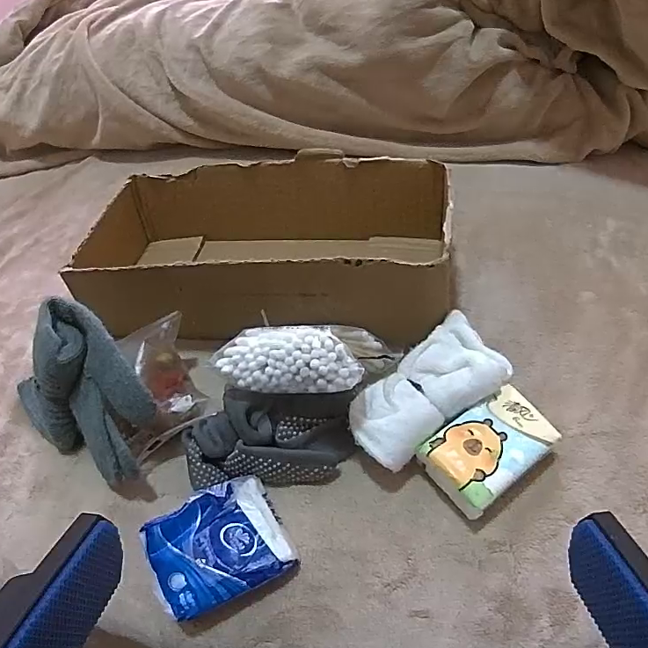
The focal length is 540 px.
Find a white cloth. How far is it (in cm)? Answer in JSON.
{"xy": [453, 371], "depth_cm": 28.3}
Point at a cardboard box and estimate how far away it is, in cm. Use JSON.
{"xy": [321, 236], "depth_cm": 41.7}
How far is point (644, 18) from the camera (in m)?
0.355
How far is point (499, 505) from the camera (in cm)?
27.0
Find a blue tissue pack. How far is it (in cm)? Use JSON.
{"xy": [223, 545], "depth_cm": 25.7}
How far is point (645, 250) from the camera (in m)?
0.387
